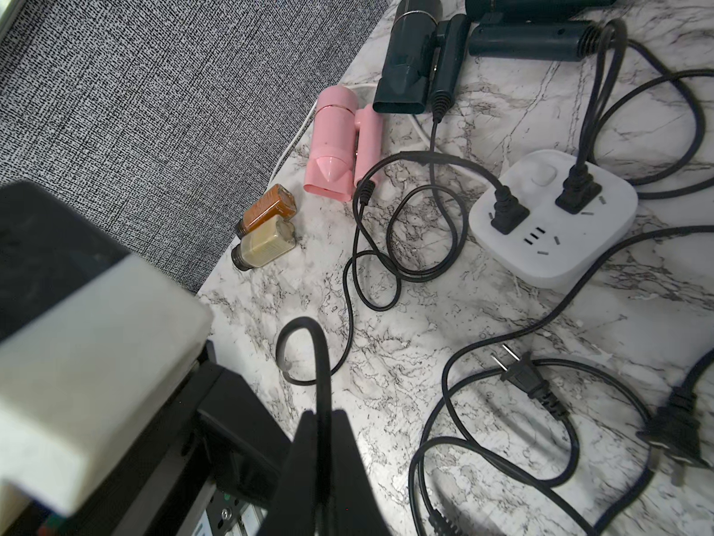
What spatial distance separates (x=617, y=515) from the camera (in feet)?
0.702

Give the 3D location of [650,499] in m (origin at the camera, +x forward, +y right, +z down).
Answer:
(0.215, 0.185, 0.137)

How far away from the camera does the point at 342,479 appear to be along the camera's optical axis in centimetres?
6.8

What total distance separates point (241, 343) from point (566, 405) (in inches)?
15.76

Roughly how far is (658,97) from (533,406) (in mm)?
277

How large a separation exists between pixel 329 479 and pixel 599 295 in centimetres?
27.9

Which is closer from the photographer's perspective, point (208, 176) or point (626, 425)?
point (626, 425)

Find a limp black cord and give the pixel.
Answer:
[319,362]

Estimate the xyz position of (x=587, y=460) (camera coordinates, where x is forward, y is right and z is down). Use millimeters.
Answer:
(234, 162, 127)

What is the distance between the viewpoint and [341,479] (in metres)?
0.068

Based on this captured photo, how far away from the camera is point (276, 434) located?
0.371 ft

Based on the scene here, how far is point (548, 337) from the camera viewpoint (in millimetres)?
270

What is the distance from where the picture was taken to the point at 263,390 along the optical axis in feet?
1.330

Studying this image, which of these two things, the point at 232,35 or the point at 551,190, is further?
the point at 232,35

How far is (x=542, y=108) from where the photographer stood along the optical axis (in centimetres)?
34.2

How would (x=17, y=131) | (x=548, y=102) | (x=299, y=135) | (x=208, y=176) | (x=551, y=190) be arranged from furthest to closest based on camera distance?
(x=299, y=135) > (x=208, y=176) > (x=17, y=131) > (x=548, y=102) > (x=551, y=190)

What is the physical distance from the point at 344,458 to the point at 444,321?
0.843 ft

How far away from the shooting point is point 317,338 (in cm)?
12.3
